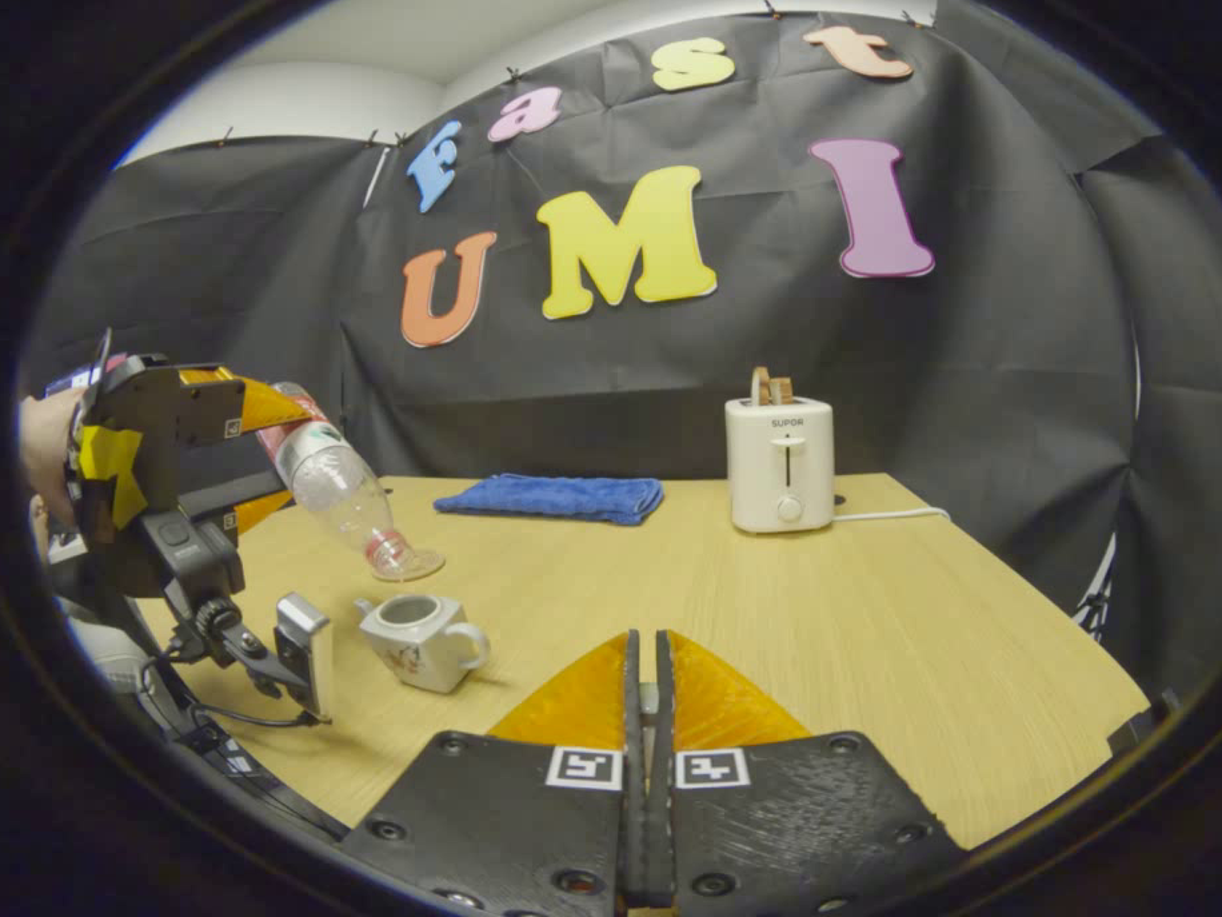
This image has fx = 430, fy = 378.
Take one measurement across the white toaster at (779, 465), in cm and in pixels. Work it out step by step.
True span ~ 12.3 cm
Opposite edges: (727, 465), (833, 465)
Span in the image = 833 - 727 = 106 px
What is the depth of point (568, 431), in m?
0.81
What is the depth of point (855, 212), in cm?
51.3
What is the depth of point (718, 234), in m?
0.64
